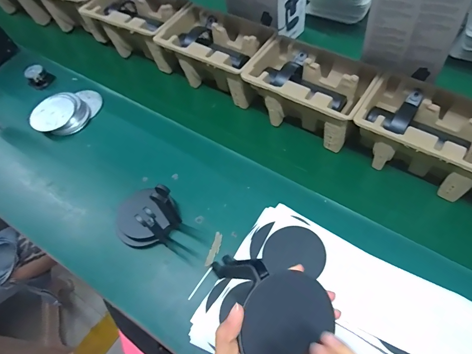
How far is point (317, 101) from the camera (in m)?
0.573
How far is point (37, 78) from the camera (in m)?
0.721
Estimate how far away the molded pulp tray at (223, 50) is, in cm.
68.6
